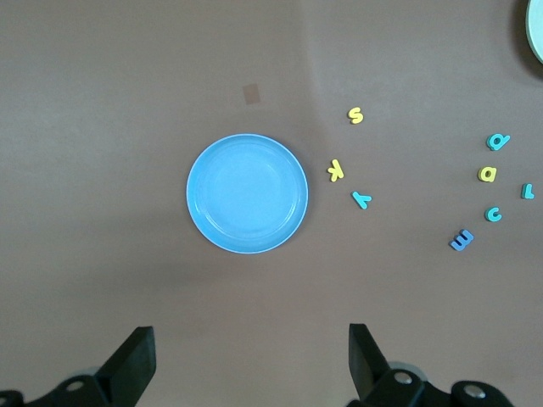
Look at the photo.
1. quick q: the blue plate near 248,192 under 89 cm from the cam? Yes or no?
yes
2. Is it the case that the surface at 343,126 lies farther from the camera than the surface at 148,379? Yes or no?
yes
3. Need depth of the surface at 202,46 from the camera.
The surface at 202,46 sits about 51.8 cm away.
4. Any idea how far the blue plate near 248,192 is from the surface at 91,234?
They're about 28.5 cm apart.
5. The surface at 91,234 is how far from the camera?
Maybe 57.0 cm.
